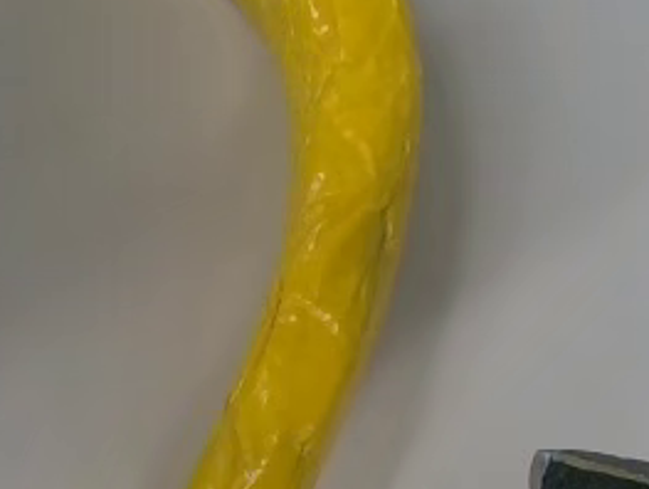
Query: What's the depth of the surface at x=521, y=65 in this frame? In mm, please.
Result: 183 mm
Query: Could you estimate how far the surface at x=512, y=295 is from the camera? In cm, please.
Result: 16.8 cm
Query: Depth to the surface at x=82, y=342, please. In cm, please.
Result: 15.5 cm
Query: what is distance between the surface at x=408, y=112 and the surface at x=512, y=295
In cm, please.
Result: 3.8 cm
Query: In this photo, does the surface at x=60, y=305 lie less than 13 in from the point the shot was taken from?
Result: yes
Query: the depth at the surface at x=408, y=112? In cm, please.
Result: 14.9 cm
